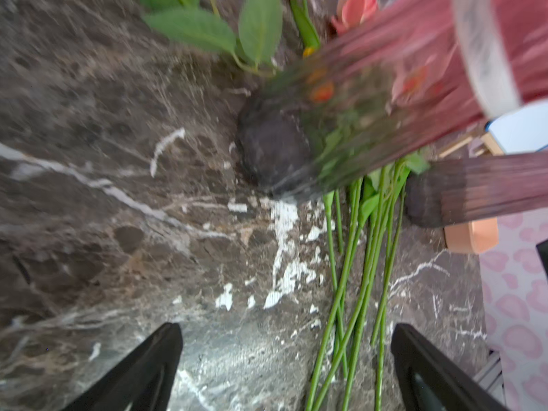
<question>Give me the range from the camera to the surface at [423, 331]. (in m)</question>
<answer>0.362</answer>
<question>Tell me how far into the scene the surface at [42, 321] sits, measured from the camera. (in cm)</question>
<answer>13.0</answer>
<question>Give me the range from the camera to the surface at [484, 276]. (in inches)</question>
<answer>24.6</answer>
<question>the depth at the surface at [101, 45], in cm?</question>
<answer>15.7</answer>
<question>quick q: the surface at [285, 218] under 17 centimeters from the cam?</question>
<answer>no</answer>
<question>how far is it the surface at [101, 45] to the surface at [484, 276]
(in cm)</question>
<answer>90.3</answer>
